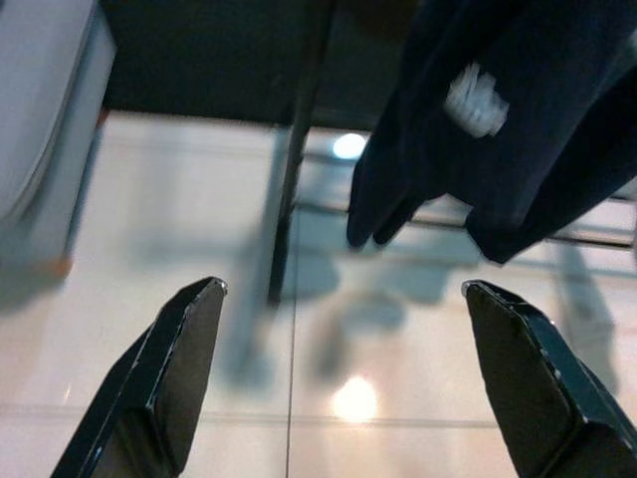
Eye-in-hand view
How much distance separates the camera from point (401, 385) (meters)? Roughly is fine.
0.74 m.
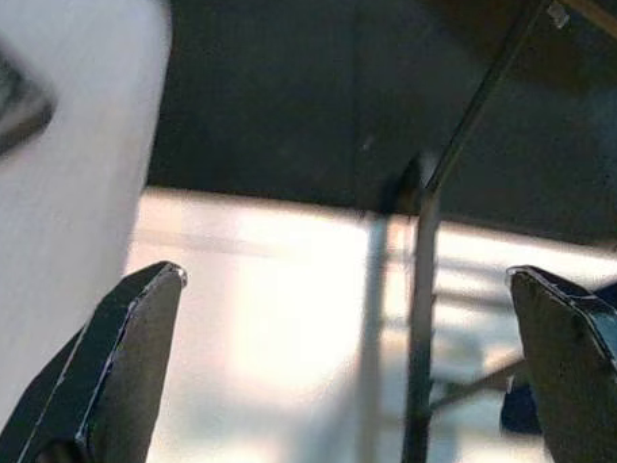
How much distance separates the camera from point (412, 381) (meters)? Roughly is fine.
0.66 m.
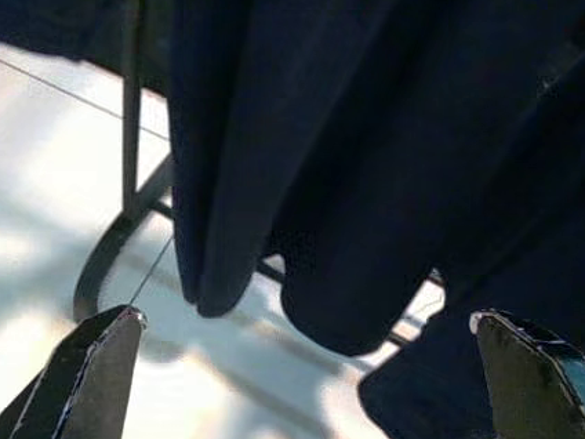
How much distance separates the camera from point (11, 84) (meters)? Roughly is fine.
0.96 m.
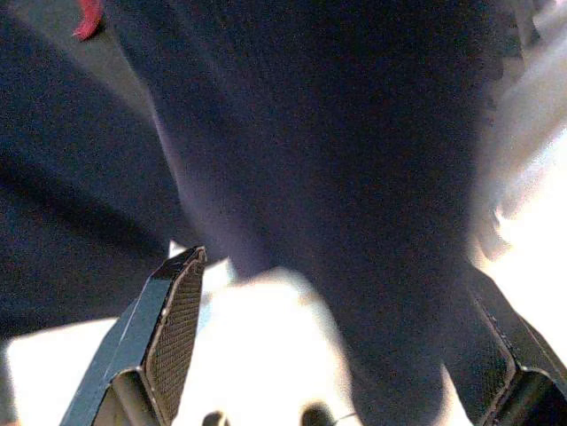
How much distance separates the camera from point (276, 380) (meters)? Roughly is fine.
0.71 m.
